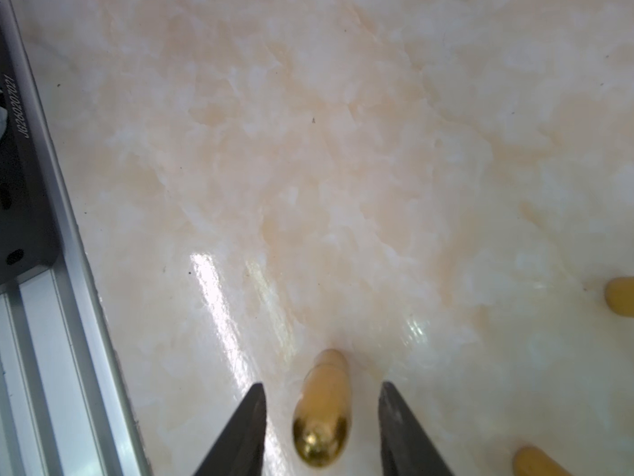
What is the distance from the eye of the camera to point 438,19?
17.7cm

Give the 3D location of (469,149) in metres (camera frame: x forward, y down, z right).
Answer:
(0.162, -0.045, 0.083)

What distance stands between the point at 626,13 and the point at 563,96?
0.06 m

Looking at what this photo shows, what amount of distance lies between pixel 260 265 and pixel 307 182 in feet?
0.16

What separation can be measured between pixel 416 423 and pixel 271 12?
21.7 centimetres

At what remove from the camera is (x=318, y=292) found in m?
0.16

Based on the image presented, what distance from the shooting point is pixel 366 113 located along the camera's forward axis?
0.563ft

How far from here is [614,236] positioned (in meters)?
0.15

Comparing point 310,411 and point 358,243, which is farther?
point 358,243

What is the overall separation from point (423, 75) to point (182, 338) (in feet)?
0.63

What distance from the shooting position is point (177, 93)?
0.19 metres

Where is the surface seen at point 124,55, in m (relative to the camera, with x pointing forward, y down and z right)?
(0.194, -0.110, -0.124)

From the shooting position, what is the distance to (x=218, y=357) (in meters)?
0.16

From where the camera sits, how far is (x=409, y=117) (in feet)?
0.55

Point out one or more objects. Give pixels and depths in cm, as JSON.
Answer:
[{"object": "gold bullet-shaped lipstick", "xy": [323, 421], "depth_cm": 8.1}]

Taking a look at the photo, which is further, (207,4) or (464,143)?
(207,4)

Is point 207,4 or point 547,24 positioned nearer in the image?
point 547,24

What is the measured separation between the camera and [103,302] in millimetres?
169
